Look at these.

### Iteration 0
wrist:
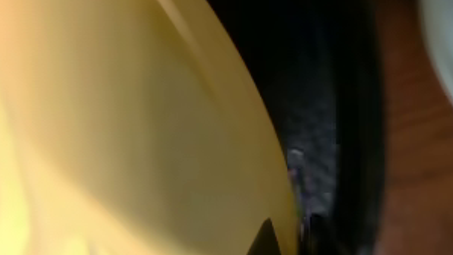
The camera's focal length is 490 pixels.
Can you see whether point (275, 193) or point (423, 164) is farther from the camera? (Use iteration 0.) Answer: Point (423, 164).
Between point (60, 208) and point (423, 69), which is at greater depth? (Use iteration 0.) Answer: Point (423, 69).

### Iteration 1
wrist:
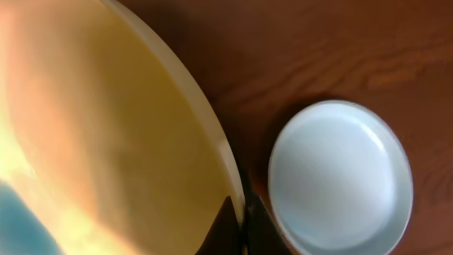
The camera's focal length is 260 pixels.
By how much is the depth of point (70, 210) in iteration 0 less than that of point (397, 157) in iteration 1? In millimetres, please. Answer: 208 mm.
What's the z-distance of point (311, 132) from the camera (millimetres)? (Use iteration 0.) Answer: 201 mm.
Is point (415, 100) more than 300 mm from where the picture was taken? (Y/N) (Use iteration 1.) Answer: Y.
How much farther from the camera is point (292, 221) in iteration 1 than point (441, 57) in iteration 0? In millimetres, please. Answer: 110 mm.
